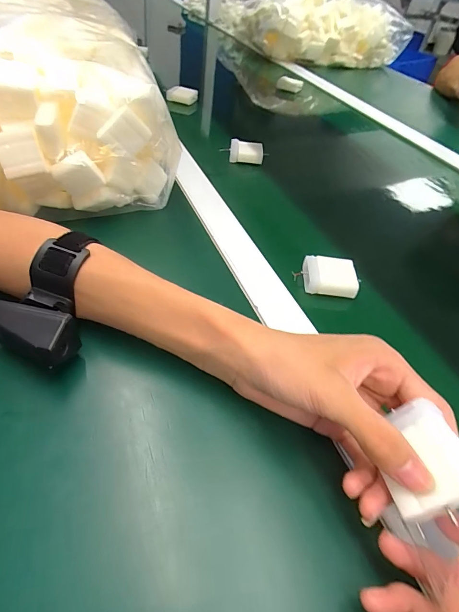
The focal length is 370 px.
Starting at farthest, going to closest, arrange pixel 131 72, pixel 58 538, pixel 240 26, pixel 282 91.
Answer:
pixel 240 26 → pixel 282 91 → pixel 131 72 → pixel 58 538

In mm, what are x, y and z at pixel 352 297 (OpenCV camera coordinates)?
(118, -9, 363)

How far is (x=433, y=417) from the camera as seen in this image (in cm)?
20.2

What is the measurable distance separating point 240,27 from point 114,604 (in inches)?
50.50

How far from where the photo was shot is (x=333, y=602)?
8.39 inches

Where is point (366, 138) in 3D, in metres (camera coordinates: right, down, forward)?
(0.248, -0.305, 0.661)

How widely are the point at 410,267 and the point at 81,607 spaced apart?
91.2 centimetres

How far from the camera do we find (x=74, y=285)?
270 millimetres

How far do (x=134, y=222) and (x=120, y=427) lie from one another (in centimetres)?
29.5

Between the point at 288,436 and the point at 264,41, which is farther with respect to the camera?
the point at 264,41

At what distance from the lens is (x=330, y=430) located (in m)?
0.252

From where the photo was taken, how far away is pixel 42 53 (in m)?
0.331

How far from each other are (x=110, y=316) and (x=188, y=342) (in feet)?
0.232

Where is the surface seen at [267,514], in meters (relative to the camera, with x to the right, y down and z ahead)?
(0.023, 0.129, 0.238)

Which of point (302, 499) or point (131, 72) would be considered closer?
point (302, 499)

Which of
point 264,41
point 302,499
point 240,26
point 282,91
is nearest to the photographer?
point 302,499

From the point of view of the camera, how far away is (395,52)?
1.010 metres

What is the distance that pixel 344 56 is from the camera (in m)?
0.938

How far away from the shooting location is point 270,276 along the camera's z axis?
0.599 metres

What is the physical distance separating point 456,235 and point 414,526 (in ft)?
2.678

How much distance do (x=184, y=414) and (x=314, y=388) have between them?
0.104m

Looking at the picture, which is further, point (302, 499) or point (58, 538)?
point (302, 499)

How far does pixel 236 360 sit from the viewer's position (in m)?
0.242
